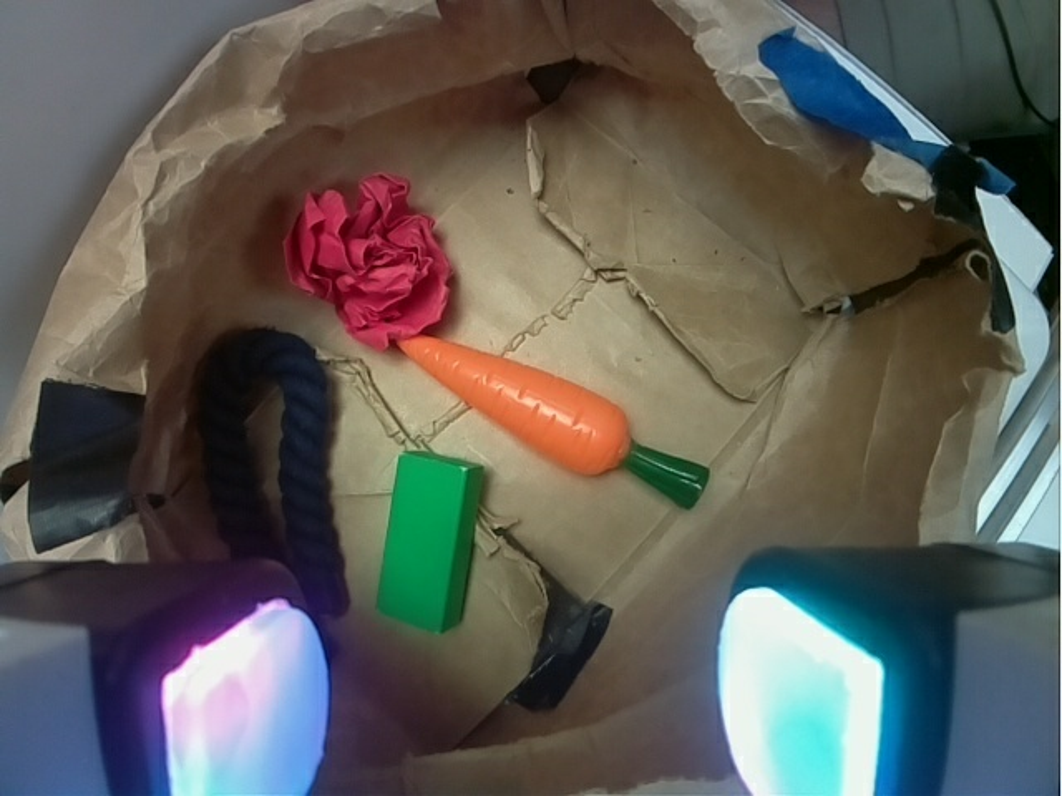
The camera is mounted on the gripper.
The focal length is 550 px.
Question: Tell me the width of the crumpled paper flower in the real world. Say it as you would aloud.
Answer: five centimetres

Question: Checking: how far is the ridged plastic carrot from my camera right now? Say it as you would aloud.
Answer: twenty centimetres

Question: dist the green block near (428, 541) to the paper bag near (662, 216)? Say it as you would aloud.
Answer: seventeen centimetres

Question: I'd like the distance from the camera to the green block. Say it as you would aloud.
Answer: twenty centimetres

